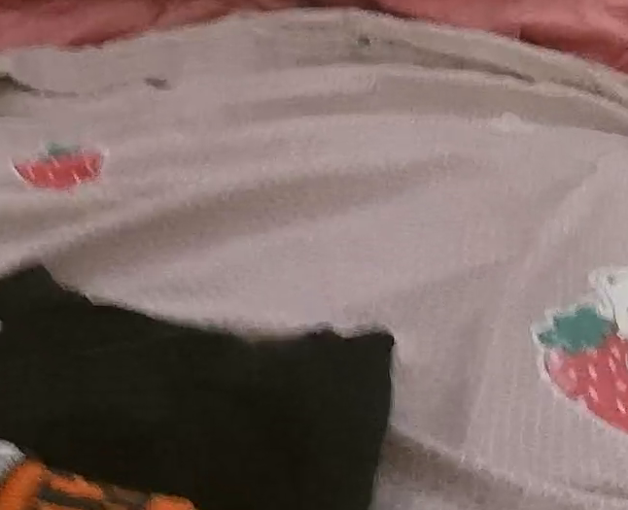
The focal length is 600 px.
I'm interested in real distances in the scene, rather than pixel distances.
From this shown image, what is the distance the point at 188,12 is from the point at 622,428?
1.509 ft

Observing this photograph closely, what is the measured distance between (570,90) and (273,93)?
0.214 meters

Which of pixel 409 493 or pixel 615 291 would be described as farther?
pixel 615 291

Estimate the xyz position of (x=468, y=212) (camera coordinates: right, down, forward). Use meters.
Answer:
(0.075, -0.023, 0.284)

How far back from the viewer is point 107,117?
375 mm

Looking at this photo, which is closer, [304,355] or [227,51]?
[304,355]

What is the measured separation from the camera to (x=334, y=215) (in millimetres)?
278

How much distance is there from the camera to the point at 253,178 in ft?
0.940

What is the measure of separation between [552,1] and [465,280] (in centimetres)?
31.4

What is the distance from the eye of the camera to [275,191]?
28.2 centimetres

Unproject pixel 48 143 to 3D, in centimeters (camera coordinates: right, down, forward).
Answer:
(-15.9, -7.6, 34.4)

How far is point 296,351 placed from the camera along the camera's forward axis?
18.5 centimetres

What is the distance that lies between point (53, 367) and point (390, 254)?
0.473 feet

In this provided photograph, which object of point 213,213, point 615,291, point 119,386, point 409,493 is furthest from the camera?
point 213,213

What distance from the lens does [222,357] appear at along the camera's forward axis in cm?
19.2

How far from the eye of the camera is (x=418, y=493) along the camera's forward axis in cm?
16.0

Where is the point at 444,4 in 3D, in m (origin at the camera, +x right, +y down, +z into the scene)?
(0.110, -0.197, 0.431)

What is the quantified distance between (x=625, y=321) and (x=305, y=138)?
0.190m

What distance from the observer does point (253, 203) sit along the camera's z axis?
275 mm

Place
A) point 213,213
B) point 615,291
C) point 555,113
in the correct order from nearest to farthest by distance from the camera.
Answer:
1. point 615,291
2. point 213,213
3. point 555,113

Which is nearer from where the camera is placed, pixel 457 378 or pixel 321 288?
pixel 457 378

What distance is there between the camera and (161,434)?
0.162m

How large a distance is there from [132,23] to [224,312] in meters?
0.365
